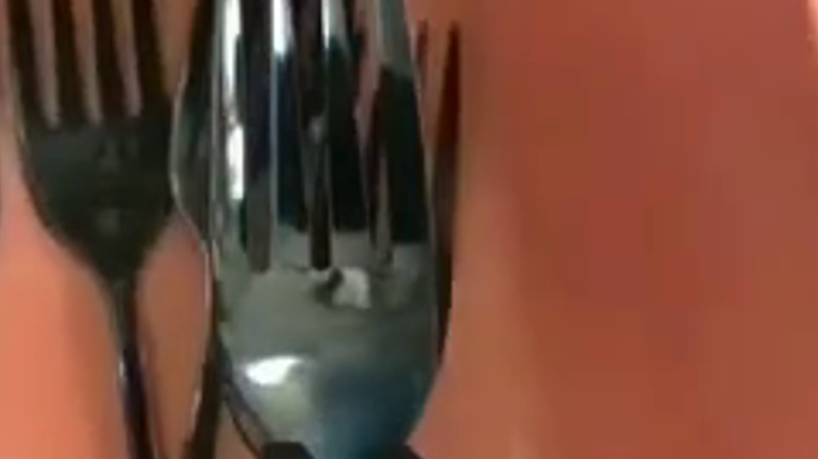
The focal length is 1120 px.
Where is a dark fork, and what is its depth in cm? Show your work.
Pixel: (90, 128)
Endpoints: (45, 222), (168, 210)
Apparent span = sqrt((168 - 45)^2 + (222 - 210)^2) = 124 px
Actual span: about 1.8 cm
Distance from the camera = focal length * actual span / apparent span = 1120 * 1.8 / 124 = 16.3 cm
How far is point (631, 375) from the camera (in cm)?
15.1
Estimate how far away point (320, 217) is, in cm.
11.9
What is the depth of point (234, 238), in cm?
11.9
